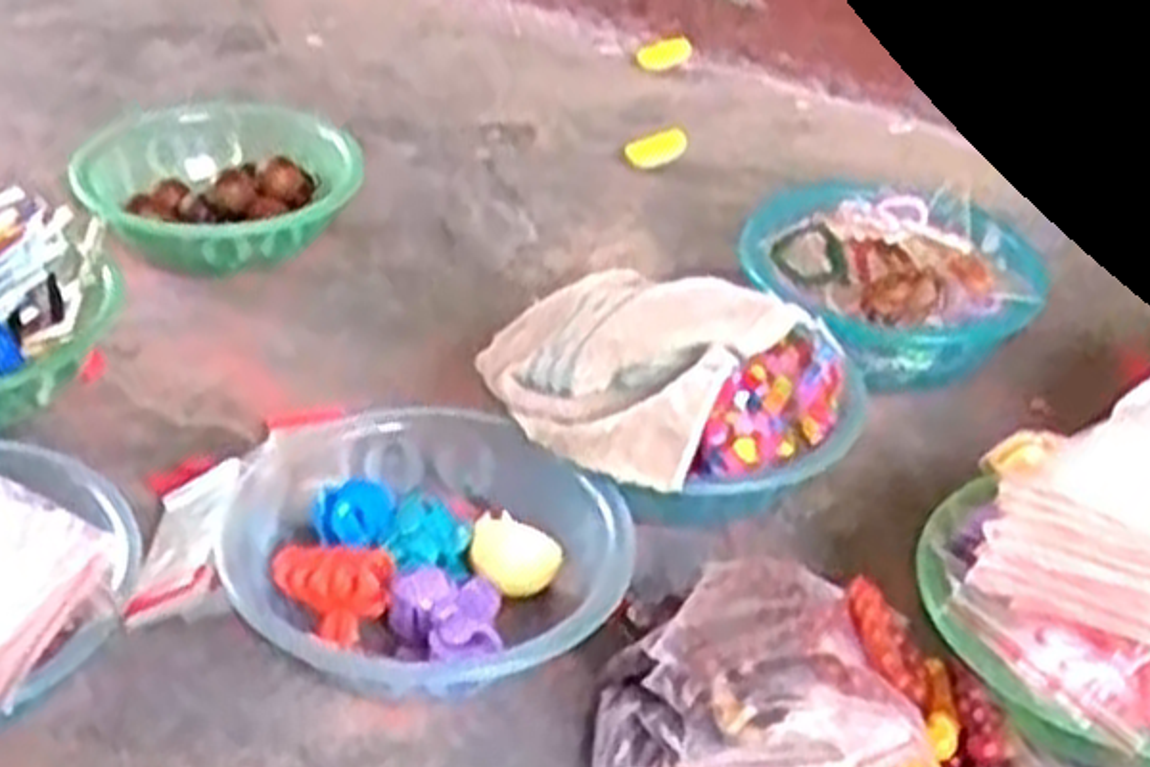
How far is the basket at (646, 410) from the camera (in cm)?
99.8
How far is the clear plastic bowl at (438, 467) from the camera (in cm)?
90.6
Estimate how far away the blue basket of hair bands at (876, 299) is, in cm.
116.3
